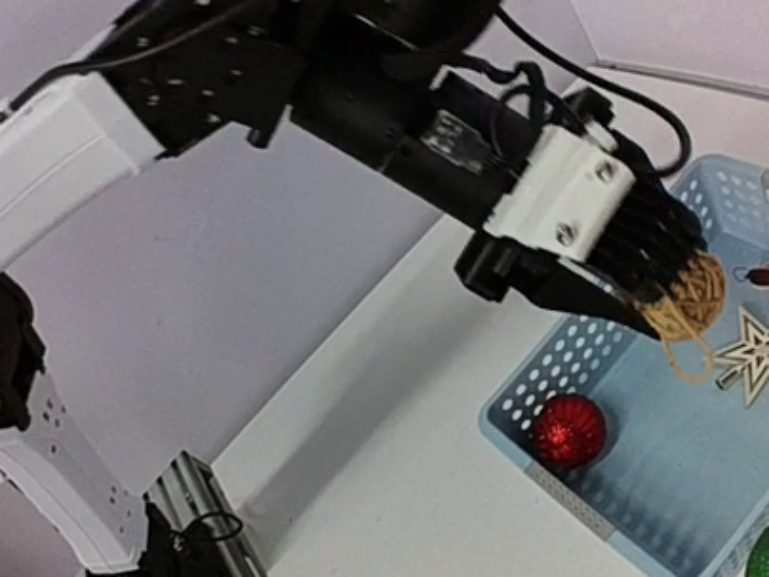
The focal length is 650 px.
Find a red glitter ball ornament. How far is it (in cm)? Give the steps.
Location: (570, 425)
Endpoints: (533, 431), (606, 431)
Apparent span = 606 - 533 = 73 px
Real span ≈ 5.5 cm
Depth = focal length × real span / apparent span = 650 × 5.5 / 73 = 49.0 cm
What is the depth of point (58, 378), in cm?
60.3
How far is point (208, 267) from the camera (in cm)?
65.8
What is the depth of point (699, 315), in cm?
29.2
